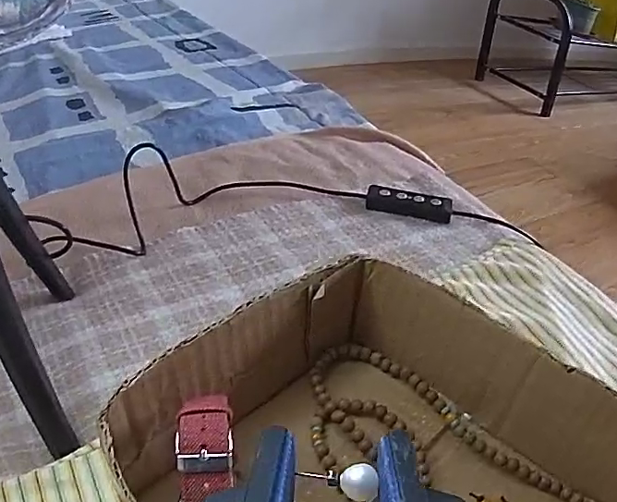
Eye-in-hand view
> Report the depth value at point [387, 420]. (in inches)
approximately 10.6in
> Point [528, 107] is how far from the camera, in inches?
approximately 67.9in
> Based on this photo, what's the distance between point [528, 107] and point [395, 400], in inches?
approximately 66.1in
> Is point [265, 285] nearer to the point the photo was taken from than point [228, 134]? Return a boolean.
true
